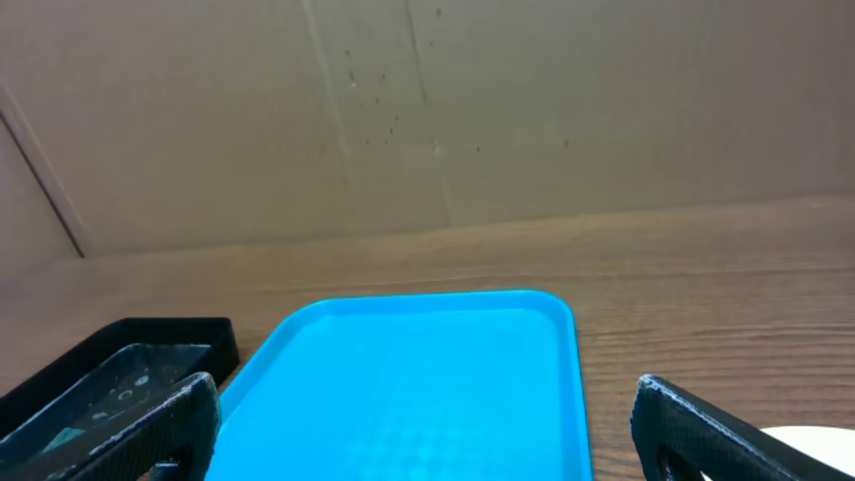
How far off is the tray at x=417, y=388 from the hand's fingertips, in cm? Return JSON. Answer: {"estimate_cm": 27.2}
